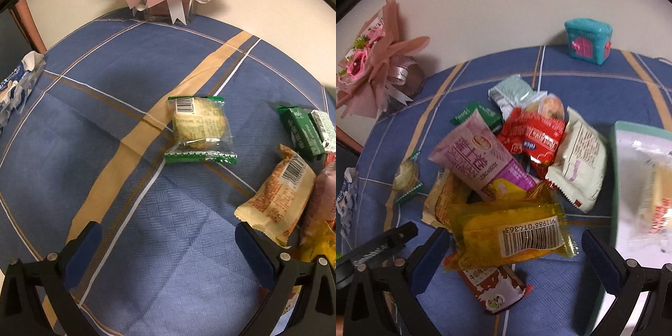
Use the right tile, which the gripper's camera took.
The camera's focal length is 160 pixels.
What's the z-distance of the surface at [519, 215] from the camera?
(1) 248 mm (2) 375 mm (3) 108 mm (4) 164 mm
3
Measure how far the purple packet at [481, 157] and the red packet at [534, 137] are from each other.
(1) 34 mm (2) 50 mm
2
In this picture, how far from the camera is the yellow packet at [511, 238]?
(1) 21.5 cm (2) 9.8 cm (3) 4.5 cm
2
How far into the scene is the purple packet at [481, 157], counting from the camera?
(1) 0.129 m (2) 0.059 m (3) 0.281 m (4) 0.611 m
1
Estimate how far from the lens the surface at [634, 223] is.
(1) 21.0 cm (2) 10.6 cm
2
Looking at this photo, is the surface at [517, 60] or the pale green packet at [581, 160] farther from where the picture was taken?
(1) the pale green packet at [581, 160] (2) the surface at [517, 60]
2
